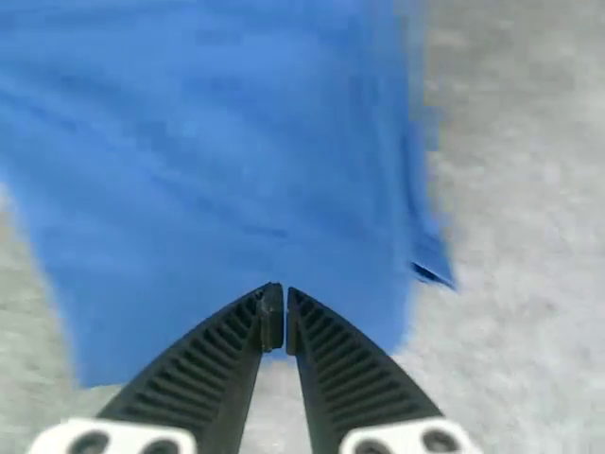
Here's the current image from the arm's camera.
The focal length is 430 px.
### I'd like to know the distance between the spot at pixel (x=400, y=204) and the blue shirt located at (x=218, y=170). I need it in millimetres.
Just about 79 millimetres.

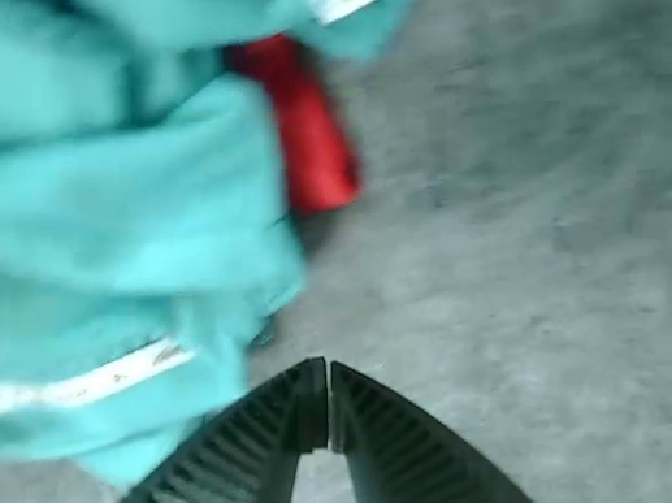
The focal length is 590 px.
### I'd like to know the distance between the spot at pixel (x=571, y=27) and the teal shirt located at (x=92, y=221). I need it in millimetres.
Just about 134 millimetres.

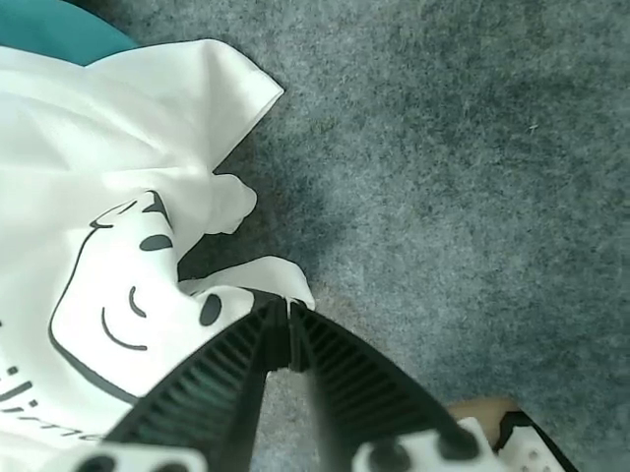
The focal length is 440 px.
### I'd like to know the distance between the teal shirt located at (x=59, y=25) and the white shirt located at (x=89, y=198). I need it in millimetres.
Just about 85 millimetres.

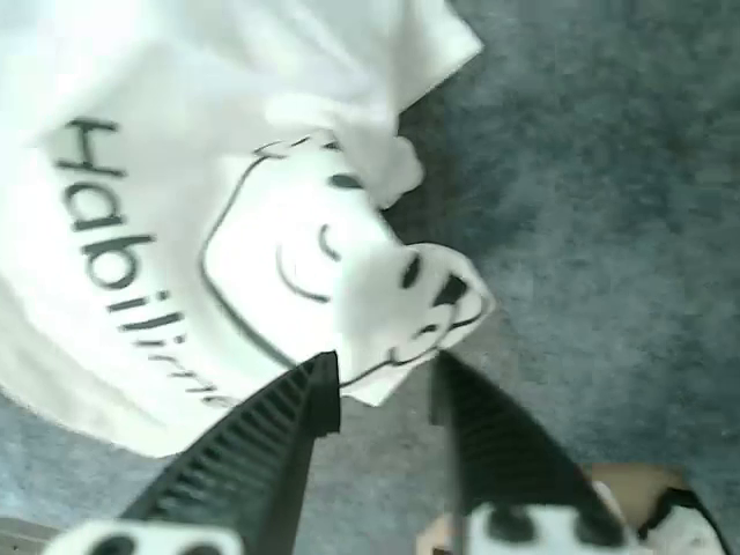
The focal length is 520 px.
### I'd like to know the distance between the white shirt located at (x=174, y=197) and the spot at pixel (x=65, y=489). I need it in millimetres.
Just about 225 millimetres.

